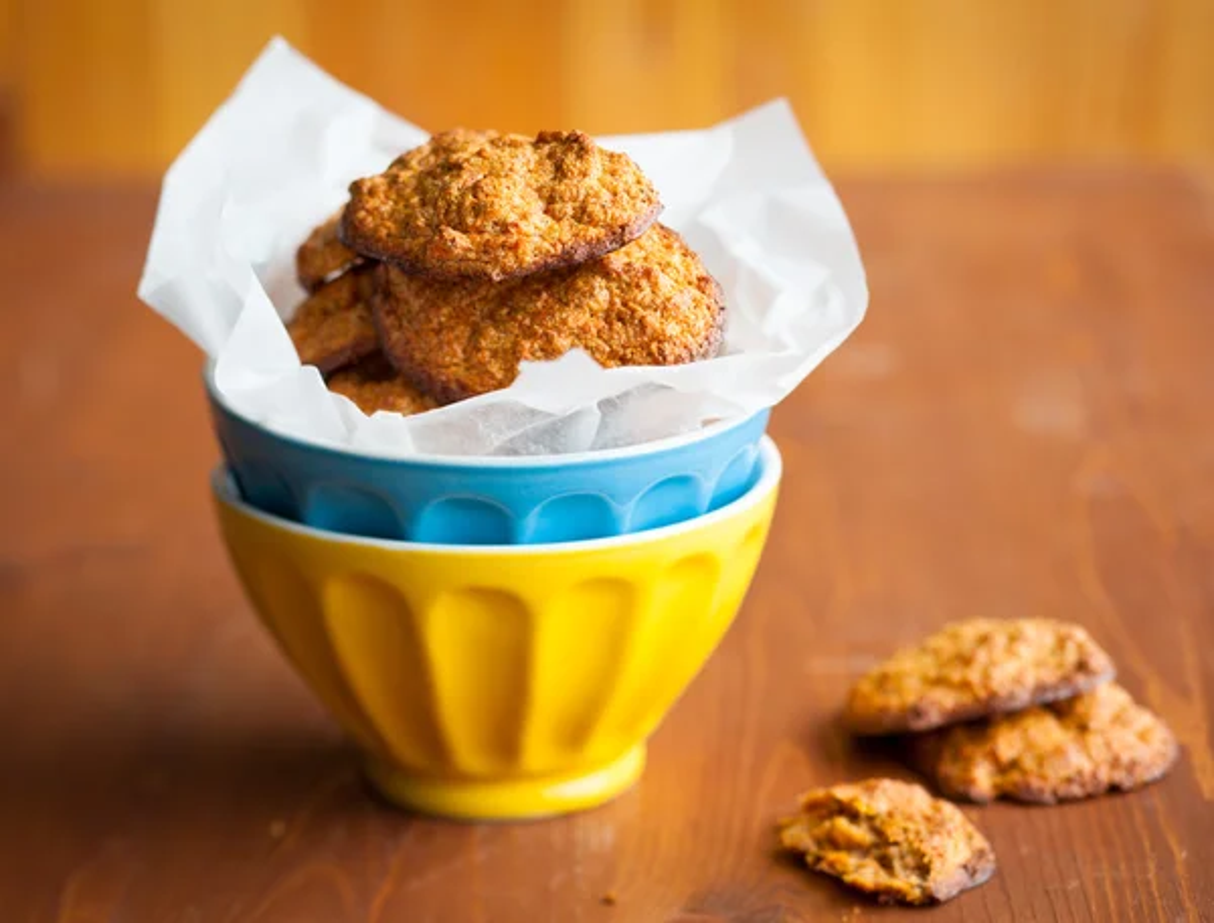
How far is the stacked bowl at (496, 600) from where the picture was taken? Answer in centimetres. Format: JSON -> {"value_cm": 55.4}
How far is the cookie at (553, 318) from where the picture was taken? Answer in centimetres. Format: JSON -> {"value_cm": 55.0}
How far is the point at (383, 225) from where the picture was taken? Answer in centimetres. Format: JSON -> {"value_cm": 55.1}
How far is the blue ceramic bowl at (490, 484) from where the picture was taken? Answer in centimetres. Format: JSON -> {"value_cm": 54.0}
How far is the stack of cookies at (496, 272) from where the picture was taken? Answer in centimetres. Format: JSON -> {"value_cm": 53.8}
